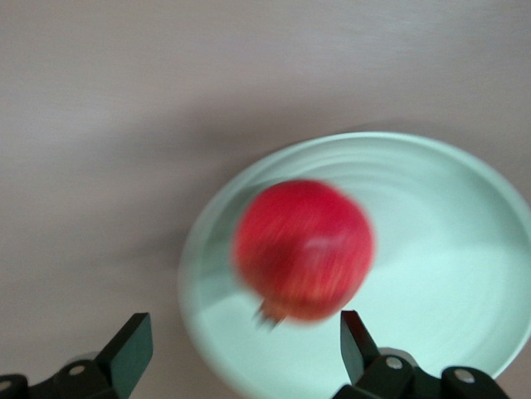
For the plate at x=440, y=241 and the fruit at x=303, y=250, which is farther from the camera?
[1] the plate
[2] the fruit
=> [1]
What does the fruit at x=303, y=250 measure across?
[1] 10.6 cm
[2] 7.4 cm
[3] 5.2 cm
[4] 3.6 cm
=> [2]
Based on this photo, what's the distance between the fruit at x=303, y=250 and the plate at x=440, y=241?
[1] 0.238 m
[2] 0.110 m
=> [2]
